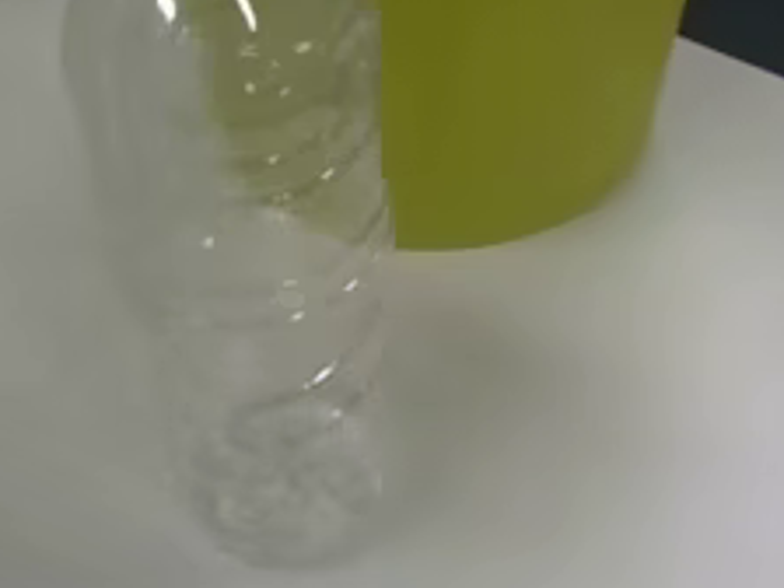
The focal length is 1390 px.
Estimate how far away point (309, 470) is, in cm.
35.2
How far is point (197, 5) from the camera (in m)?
0.249
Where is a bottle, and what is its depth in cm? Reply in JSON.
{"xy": [222, 71], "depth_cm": 25.5}
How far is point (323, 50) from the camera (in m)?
0.260
